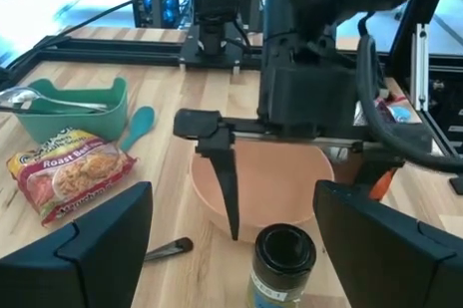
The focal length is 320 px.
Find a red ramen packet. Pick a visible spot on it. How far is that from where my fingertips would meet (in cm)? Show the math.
Where the fingertips would meet: at (239, 196), depth ~ 11.0 cm
Red ramen packet: at (64, 172), depth ~ 37.0 cm
Forward = object depth - fingertip depth = 37.0 - 11.0 = 26.0 cm
Right of the fingertips ~ -17.7 cm
Down from the fingertips ~ 1.9 cm
Distance = sqrt(forward**2 + right**2 + down**2) = sqrt(26.0**2 + (-17.7)**2 + 1.9**2) = 31.5 cm
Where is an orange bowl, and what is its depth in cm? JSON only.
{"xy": [281, 167], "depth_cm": 39.6}
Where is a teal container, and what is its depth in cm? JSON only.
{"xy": [104, 125], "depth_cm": 45.5}
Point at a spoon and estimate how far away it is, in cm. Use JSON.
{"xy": [142, 122], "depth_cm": 50.8}
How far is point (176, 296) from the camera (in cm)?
31.1
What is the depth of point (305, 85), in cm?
18.4
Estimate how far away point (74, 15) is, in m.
3.287
